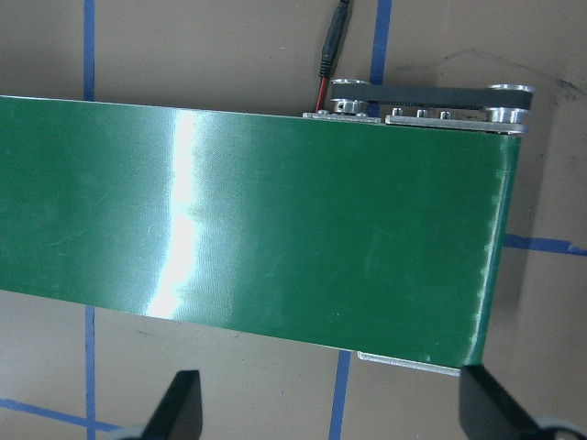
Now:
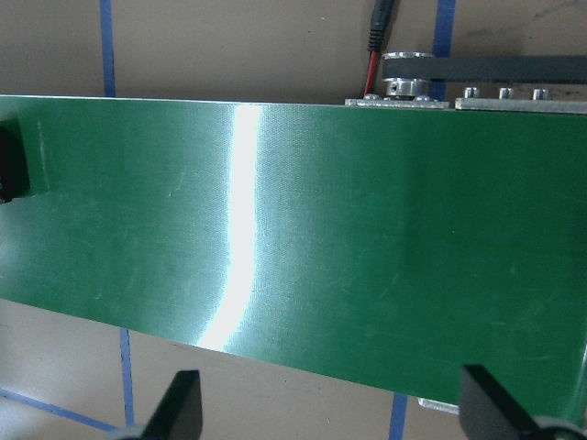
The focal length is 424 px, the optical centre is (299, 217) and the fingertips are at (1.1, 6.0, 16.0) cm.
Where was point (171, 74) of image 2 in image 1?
[149, 85]
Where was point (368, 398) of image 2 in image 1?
[315, 369]
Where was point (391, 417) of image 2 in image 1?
[335, 387]
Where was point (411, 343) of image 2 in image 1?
[350, 307]
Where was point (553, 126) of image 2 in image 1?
[454, 138]
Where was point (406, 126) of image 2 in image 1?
[349, 135]
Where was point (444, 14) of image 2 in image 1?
[378, 52]
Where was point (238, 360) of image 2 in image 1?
[200, 342]
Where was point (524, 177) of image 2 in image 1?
[434, 176]
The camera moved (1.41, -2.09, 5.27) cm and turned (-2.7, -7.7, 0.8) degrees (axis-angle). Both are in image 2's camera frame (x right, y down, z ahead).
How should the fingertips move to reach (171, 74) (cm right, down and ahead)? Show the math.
Same point in image 1: (149, 85)
Lens distortion: small
With the camera's turn undone = (149, 85) rotated by (2.7, 7.7, -0.8) degrees = (207, 70)
Parallax in x = 207 − 171 = 36 px
Pixels from centre = 207 − 299 = -92 px
Depth = (focal length × move right − pixels from centre × move ahead) ÷ parallax = (424 × 1.41 − (-92) × 5.27) ÷ 36 = (597.84 − (-484.84)) ÷ 36 = 1082.68 ÷ 36 = 30.1 cm
Right of the camera = (x − centre x) × depth ÷ focal length = (171 − 299) × 30.1 ÷ 424 = -9.1 cm
Down from the camera = (y − centre y) × depth ÷ focal length = (74 − 217) × 30.1 ÷ 424 = -10.2 cm
Offset = (right, down, depth) − fingertips = (-9.1, -10.2, 30.1) − (1.1, 6.0, 16.0) = (-10.2, -16.2, 14.1) cm
Would the fingertips close on that exact spot? no
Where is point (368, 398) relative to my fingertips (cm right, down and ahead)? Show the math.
Same point in image 1: (315, 369)
Lens distortion: small
With the camera's turn undone = (315, 369) rotated by (2.7, 7.7, -0.8) degrees = (374, 348)
Parallax in y = 348 − 398 = -50 px
Pixels from centre = 348 − 217 = 131 px
Depth = (focal length × move down − pixels from centre × move ahead) ÷ parallax = (424 × (-2.09) − 131 × 5.27) ÷ (-50) = (-886.16 − 690.37) ÷ (-50) = -1576.53 ÷ (-50) = 31.5 cm
Right of the camera = (x − centre x) × depth ÷ focal length = (368 − 299) × 31.5 ÷ 424 = 5.1 cm
Down from the camera = (y − centre y) × depth ÷ focal length = (398 − 217) × 31.5 ÷ 424 = 13.4 cm
Offset = (right, down, depth) − fingertips = (5.1, 13.4, 31.5) − (1.1, 6.0, 16.0) = (4.0, 7.4, 15.5) cm
Would the fingertips close on that exact spot? no
